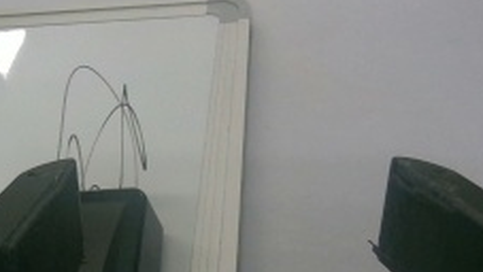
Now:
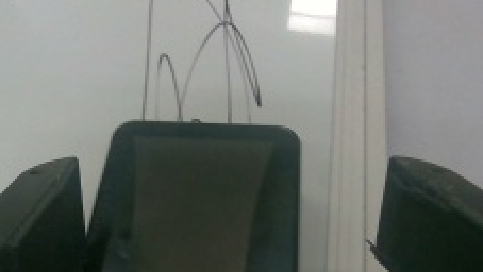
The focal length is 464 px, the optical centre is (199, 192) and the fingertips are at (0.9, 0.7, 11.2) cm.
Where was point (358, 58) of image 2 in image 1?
[224, 122]
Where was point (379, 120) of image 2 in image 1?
[237, 169]
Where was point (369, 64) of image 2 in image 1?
[232, 126]
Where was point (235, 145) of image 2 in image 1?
[99, 207]
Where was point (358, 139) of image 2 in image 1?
[220, 186]
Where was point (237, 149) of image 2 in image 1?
[100, 210]
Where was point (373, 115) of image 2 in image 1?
[230, 167]
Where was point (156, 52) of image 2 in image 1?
[67, 133]
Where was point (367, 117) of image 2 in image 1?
[226, 169]
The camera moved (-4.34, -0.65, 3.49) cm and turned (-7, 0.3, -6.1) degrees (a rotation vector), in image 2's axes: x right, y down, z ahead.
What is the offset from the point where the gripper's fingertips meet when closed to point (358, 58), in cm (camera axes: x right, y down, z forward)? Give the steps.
Same point in image 1: (224, 122)
Lens distortion: small
With the camera's turn undone = (224, 122) rotated by (7, -0.3, 6.1) degrees = (233, 66)
Parallax in x = 233 - 358 = -125 px
Pixels from centre = 233 - 199 = 34 px
Depth = (focal length × move right - pixels from centre × move ahead) / parallax = (464 × (-4.34) - 34 × 3.49) / (-125) = (-2013.76 - 118.66) / (-125) = -2132.42 / (-125) = 17.1 cm
Right of the camera = (x - centre x) × depth / focal length = (358 - 199) × 17.1 / 464 = 5.9 cm
Down from the camera = (y - centre y) × depth / focal length = (58 - 192) × 17.1 / 464 = -4.9 cm
Offset = (right, down, depth) - fingertips = (5.9, -4.9, 17.1) - (0.9, 0.7, 11.2) = (5.0, -5.6, 5.9) cm
If I closed now, would that point be between the fingertips? no
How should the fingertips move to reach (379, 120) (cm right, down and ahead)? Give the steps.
Same point in image 1: (237, 169)
Lens distortion: small
With the camera's turn undone = (237, 169) rotated by (7, -0.3, 6.1) degrees = (240, 116)
Parallax in x = 240 - 379 = -139 px
Pixels from centre = 240 - 199 = 41 px
Depth = (focal length × move right - pixels from centre × move ahead) / parallax = (464 × (-4.34) - 41 × 3.49) / (-139) = (-2013.76 - 143.09) / (-139) = -2156.85 / (-139) = 15.5 cm
Right of the camera = (x - centre x) × depth / focal length = (379 - 199) × 15.5 / 464 = 6.0 cm
Down from the camera = (y - centre y) × depth / focal length = (120 - 192) × 15.5 / 464 = -2.4 cm
Offset = (right, down, depth) - fingertips = (6.0, -2.4, 15.5) - (0.9, 0.7, 11.2) = (5.1, -3.1, 4.3) cm
If I closed now, would that point be between the fingertips? no
